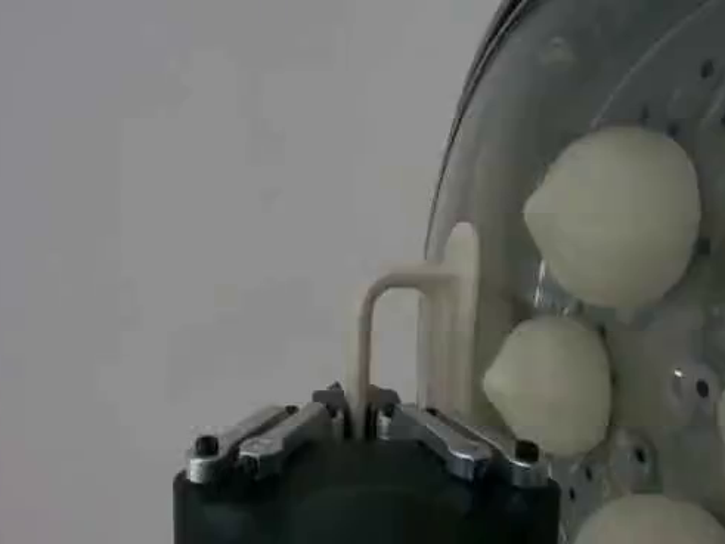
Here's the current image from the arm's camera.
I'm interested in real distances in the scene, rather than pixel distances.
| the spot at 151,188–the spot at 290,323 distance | 193 millimeters. |
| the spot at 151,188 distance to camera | 465 millimeters. |
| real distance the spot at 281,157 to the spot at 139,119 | 141 millimeters. |
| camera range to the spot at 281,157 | 474 millimeters. |
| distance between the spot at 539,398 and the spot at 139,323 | 395 millimeters. |
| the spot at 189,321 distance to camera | 491 millimeters. |
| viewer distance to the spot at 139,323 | 485 millimeters. |
